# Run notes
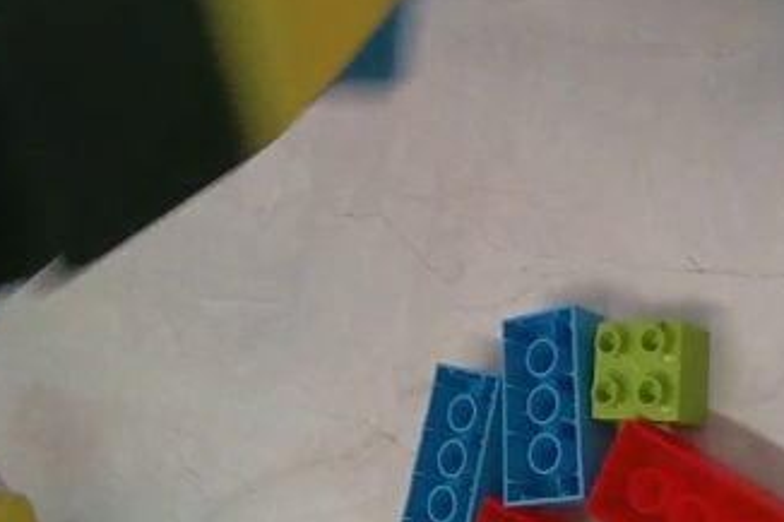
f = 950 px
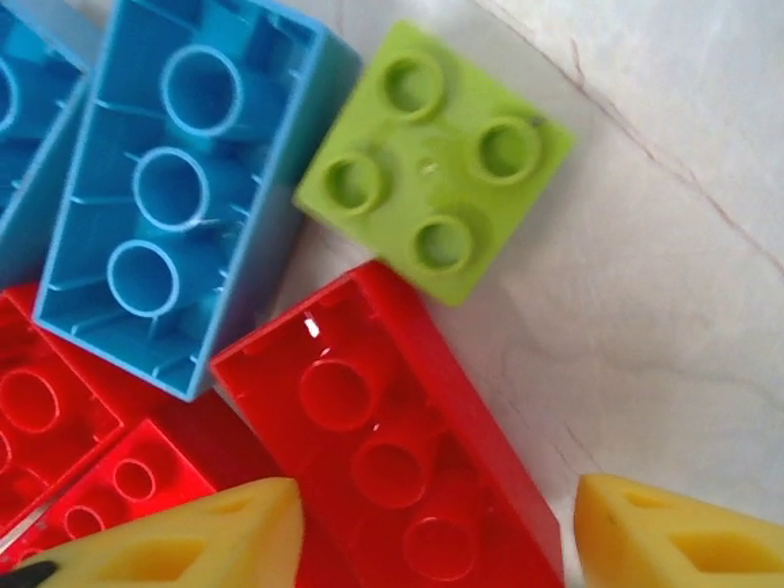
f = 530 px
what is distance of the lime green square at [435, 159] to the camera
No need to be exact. Maybe 8 centimeters.
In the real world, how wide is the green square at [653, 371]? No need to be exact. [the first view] The green square at [653, 371]: about 4 centimeters.
